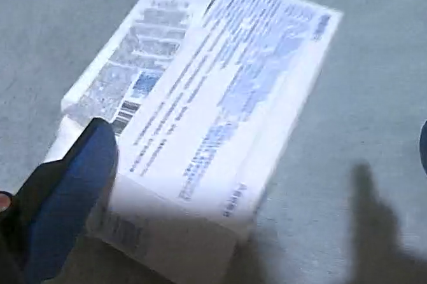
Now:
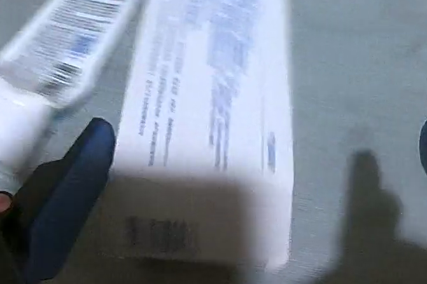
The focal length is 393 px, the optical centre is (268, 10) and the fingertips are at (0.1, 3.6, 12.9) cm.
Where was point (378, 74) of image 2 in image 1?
out of view
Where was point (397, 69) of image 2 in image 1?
out of view
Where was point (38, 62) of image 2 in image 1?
[101, 101]
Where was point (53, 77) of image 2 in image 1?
[116, 114]
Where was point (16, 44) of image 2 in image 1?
[81, 85]
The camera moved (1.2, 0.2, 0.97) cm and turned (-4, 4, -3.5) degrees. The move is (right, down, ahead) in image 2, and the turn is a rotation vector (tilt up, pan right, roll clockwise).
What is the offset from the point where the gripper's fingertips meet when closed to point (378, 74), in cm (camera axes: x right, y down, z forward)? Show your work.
In image 1: out of view, so can't triangulate
Estimated depth ≈ 17.2 cm
Right of the camera ≈ 5.0 cm
Down from the camera ≈ 2.9 cm
From the fingertips = (right, down, depth) - fingertips = (5.0, 2.9, 17.2) - (0.1, 3.6, 12.9) = (4.9, -0.7, 4.3) cm
Between the fingers? no
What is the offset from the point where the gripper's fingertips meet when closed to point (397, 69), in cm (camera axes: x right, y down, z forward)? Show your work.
In image 1: out of view, so can't triangulate
Estimated depth ≈ 17.4 cm
Right of the camera ≈ 6.0 cm
Down from the camera ≈ 2.8 cm
From the fingertips = (right, down, depth) - fingertips = (6.0, 2.8, 17.4) - (0.1, 3.6, 12.9) = (5.9, -0.8, 4.5) cm
Between the fingers? no
